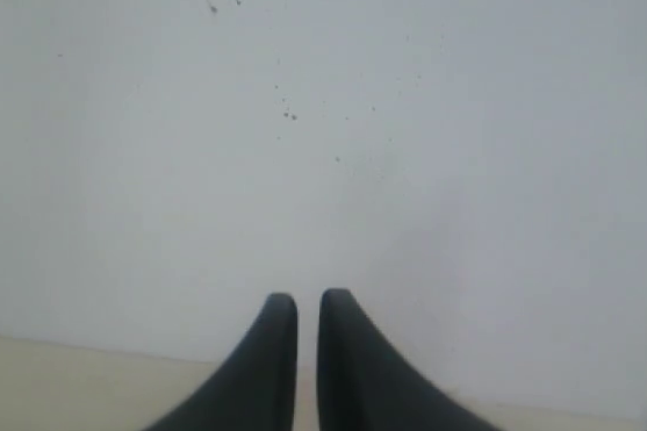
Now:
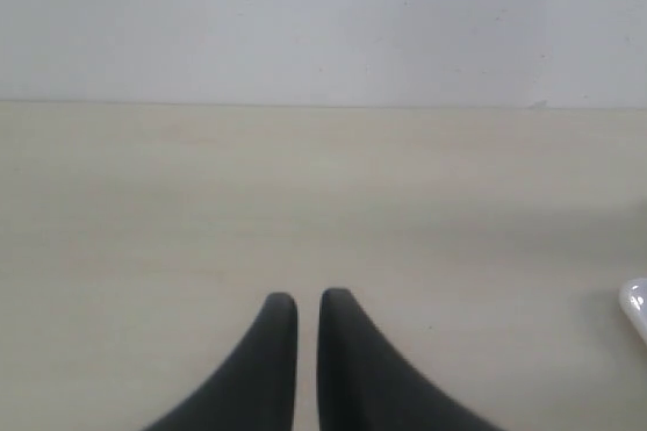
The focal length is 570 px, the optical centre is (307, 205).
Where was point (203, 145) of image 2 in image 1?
[126, 404]
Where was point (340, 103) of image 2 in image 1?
hidden
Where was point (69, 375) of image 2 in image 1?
out of view
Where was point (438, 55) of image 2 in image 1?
hidden
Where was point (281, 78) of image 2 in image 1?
[215, 337]
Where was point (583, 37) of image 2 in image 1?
[485, 336]
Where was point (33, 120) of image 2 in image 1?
out of view
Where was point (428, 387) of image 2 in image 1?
on the gripper
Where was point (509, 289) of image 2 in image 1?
out of view
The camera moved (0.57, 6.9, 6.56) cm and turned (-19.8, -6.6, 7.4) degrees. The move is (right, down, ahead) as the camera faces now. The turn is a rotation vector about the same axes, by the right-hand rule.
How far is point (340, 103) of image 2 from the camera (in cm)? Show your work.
Same point in image 1: hidden, so can't triangulate
Depth ≈ 69.8 cm
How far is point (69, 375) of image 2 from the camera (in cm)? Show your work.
Same point in image 1: out of view, so can't triangulate
Depth ≈ 34.2 cm
